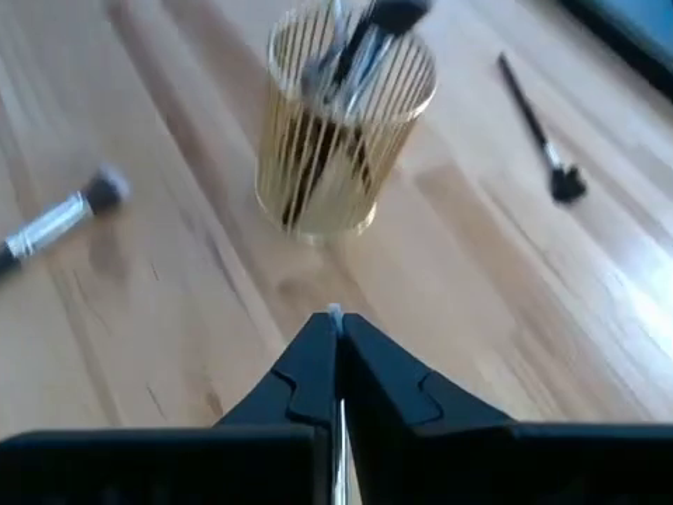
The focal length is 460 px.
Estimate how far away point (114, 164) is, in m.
0.281
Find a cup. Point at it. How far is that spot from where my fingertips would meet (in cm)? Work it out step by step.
Where the fingertips would meet: pixel (341, 332), depth ≈ 10.9 cm
Cup: pixel (348, 119), depth ≈ 19.7 cm
Ahead = object depth − fingertip depth = 19.7 − 10.9 = 8.8 cm
Right of the fingertips ≈ 1.1 cm
Down from the fingertips ≈ -7.7 cm
Distance = √(ahead² + right² + down²) = √(8.8² + 1.1² + (-7.7)²) = 11.7 cm
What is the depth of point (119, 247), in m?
0.256
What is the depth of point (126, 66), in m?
0.324
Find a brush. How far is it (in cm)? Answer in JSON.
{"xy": [349, 63], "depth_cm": 22.7}
